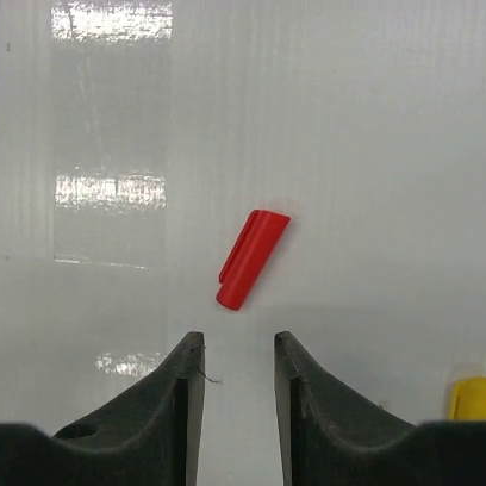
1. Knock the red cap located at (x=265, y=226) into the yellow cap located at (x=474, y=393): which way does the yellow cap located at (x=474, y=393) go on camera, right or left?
right
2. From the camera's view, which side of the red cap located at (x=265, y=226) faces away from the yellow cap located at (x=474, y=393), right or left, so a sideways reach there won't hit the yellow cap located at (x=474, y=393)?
left
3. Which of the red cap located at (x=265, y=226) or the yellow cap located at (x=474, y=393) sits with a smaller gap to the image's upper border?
the red cap
